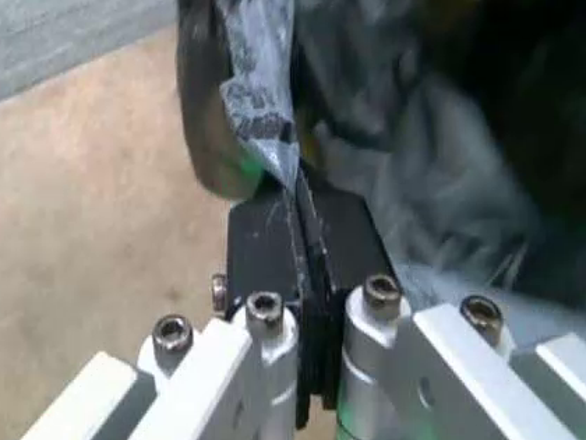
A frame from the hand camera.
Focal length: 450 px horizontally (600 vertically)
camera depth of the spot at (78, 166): 673 millimeters
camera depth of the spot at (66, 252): 607 millimeters
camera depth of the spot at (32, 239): 597 millimeters
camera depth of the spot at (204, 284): 666 millimeters
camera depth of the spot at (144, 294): 628 millimeters
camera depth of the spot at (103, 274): 616 millimeters
